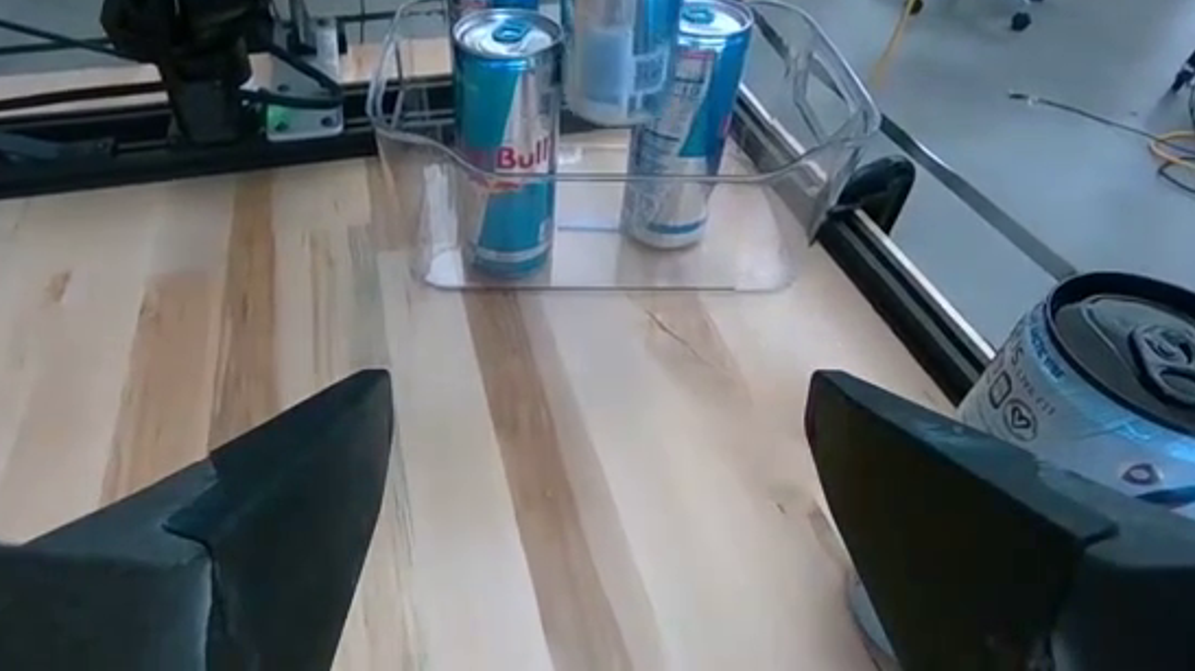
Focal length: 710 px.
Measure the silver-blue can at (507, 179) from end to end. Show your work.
Physical span ≈ 14.0 cm
Edges: (507, 9), (507, 276)
Apparent span = 276 − 9 = 267 px
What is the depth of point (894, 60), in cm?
252.5
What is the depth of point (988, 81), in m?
2.415
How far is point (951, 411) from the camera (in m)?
0.350
